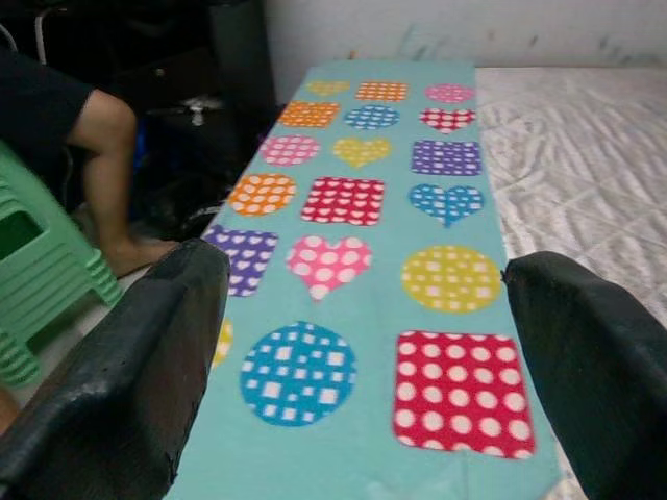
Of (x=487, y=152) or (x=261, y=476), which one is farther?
(x=487, y=152)

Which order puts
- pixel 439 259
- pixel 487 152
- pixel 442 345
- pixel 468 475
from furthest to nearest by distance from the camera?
pixel 487 152
pixel 439 259
pixel 442 345
pixel 468 475

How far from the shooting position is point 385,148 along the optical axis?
0.878m

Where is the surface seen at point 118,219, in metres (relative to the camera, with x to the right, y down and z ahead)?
(-0.558, -0.075, 1.077)

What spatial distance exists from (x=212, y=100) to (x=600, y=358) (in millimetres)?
1182

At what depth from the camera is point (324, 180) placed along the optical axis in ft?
2.621

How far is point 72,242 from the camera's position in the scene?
98.7 centimetres

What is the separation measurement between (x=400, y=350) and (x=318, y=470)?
162mm

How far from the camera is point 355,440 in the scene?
42.2 centimetres

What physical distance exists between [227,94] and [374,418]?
3.047ft

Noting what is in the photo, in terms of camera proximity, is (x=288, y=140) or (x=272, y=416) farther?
(x=288, y=140)

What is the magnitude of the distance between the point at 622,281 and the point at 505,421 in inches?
11.05

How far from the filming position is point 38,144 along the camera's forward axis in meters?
0.886

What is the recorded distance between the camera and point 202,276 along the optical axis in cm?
8.0

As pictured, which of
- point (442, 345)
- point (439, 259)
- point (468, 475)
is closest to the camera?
point (468, 475)

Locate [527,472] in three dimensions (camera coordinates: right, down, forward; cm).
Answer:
(17.7, 20.7, 39.1)

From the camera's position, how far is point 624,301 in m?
0.071

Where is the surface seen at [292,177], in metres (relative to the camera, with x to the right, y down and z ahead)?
(-0.085, -0.136, 0.815)

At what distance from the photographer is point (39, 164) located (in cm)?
91.3

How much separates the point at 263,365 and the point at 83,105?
0.769m

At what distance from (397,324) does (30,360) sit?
0.887m

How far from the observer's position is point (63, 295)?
3.261 ft

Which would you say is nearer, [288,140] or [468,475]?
[468,475]
